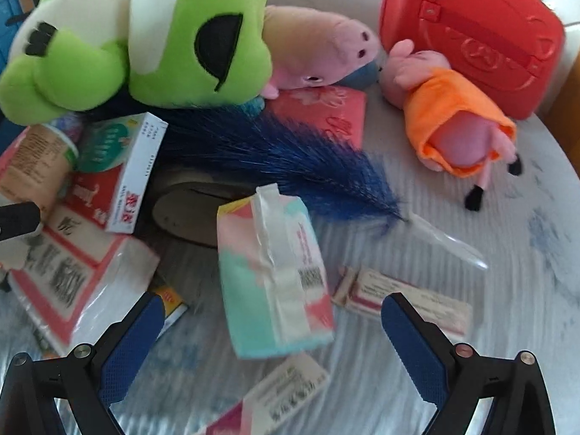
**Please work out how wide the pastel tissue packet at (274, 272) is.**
4.6 centimetres wide.

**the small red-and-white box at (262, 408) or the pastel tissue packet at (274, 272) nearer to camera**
Should be the pastel tissue packet.

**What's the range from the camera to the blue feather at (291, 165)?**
I'd estimate 15.0 centimetres.

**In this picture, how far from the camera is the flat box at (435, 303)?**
Maybe 15.5 centimetres.

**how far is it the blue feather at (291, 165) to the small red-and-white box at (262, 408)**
roughly 15.4 centimetres

